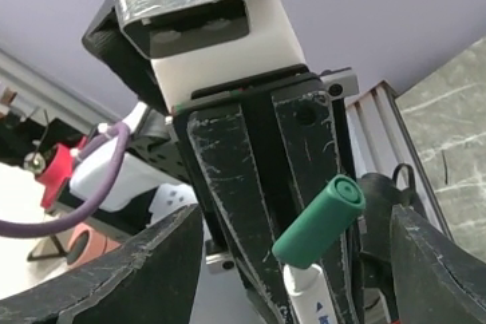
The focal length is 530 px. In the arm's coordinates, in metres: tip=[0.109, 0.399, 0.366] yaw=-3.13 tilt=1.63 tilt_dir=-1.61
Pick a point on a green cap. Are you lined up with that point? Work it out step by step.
Green cap: at (336, 208)
Where the gripper would land if it went straight down: (293, 218)
Gap right in the image ~ 0.015 m
Gap up in the image ~ -0.004 m
Image right, in the arm's axes = (cos(yaw), sin(yaw)) = (cos(-3.13), sin(-3.13)) = (-1.000, -0.012)
Image up, in the arm's axes = (-sin(yaw), cos(yaw)) = (0.012, -1.000)
Move = gap right * image right + gap up * image up = 0.015 * (-1.000, -0.012) + (-0.004) * (0.012, -1.000) = (-0.015, 0.004) m
Target = tip + move = (0.109, 0.399) + (-0.015, 0.004) = (0.094, 0.403) m
Length of the move = sqrt((-0.015)**2 + 0.004**2) = 0.016 m
Lined up (within 0.02 m)? 0.016 < 0.02, so yes
